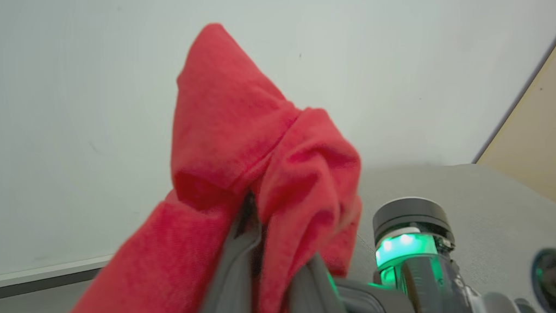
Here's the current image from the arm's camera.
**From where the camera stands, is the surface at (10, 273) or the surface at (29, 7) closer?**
The surface at (29, 7)

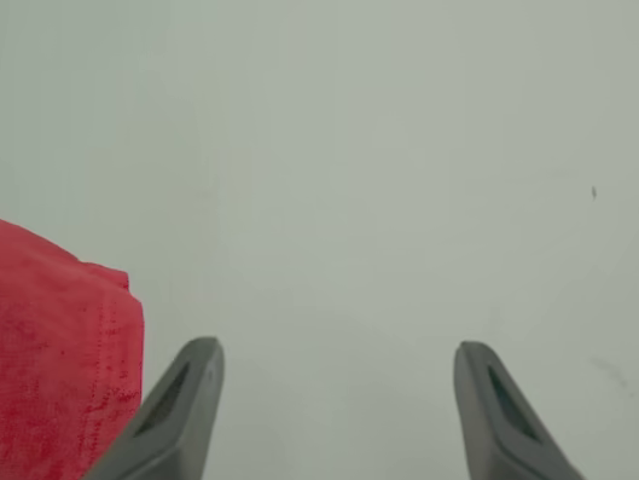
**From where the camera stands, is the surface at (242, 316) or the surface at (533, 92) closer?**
The surface at (533, 92)

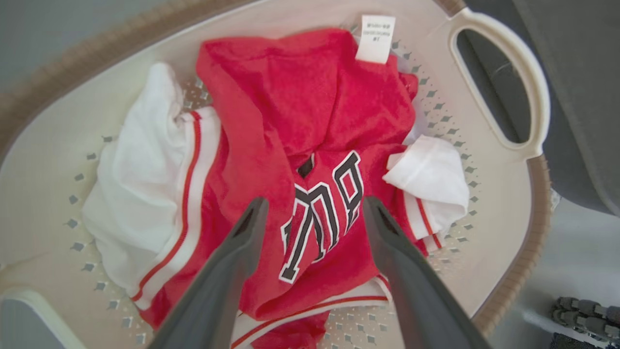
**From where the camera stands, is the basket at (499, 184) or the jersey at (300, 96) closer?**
The jersey

